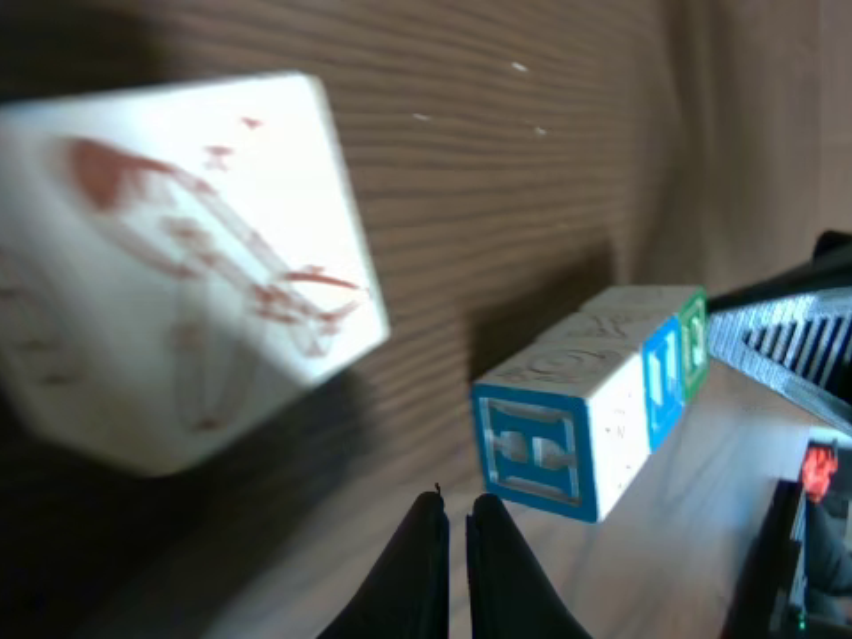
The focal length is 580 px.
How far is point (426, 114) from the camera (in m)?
0.12
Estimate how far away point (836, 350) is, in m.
0.20
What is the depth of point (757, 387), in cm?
43.7
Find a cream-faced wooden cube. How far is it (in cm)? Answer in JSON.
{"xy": [132, 215], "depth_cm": 4.5}
